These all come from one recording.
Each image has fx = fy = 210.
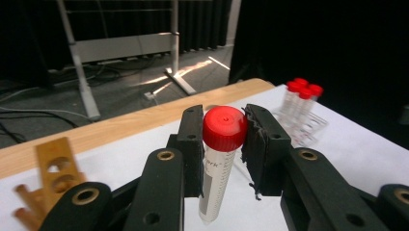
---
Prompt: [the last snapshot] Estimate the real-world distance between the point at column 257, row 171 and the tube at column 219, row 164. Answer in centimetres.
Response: 2.2 centimeters

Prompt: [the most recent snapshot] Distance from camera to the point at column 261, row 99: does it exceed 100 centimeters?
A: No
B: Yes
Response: A: No

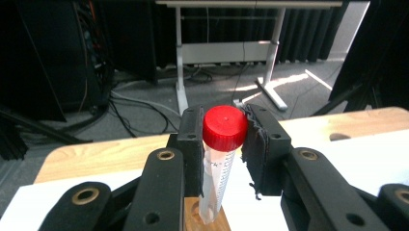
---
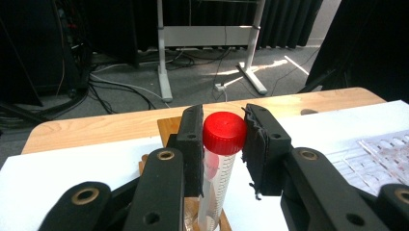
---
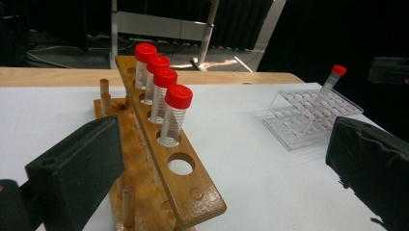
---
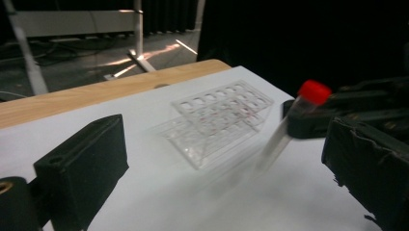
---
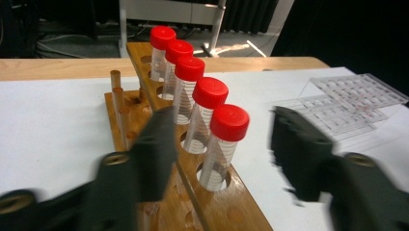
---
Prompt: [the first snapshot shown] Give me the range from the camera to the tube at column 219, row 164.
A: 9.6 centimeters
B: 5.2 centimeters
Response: A: 9.6 centimeters

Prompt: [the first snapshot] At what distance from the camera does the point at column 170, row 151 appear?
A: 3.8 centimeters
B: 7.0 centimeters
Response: B: 7.0 centimeters

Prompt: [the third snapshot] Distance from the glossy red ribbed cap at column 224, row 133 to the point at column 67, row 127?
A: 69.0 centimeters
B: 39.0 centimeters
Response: B: 39.0 centimeters

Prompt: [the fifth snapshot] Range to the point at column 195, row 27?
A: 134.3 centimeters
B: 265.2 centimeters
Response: B: 265.2 centimeters

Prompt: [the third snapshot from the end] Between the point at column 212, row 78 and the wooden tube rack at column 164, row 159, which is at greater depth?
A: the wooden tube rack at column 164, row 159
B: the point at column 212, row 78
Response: B: the point at column 212, row 78

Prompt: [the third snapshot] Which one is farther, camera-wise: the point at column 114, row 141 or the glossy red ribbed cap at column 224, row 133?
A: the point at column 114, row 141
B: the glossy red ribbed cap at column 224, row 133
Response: A: the point at column 114, row 141

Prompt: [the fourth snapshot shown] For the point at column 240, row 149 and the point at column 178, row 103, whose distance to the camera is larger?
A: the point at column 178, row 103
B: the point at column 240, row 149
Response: B: the point at column 240, row 149

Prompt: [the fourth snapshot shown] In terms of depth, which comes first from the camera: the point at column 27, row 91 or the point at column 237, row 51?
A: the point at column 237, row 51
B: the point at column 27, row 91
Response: B: the point at column 27, row 91

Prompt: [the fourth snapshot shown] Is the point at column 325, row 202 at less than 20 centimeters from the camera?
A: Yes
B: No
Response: B: No

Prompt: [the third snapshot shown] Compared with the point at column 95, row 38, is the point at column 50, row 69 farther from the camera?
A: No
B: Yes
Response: A: No

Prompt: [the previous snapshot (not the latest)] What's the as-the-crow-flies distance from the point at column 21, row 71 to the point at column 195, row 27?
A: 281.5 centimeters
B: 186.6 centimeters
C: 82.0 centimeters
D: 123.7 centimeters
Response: B: 186.6 centimeters

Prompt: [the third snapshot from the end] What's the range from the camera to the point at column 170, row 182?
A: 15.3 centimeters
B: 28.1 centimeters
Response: A: 15.3 centimeters

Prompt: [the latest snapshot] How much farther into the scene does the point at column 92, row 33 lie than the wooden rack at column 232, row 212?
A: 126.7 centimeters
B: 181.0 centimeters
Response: A: 126.7 centimeters

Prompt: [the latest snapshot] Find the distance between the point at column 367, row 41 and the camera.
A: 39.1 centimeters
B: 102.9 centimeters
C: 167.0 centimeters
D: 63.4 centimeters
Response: B: 102.9 centimeters

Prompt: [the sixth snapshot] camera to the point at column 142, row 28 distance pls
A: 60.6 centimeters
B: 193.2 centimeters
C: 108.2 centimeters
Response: B: 193.2 centimeters

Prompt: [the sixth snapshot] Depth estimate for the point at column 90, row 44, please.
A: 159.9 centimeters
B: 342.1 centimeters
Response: A: 159.9 centimeters

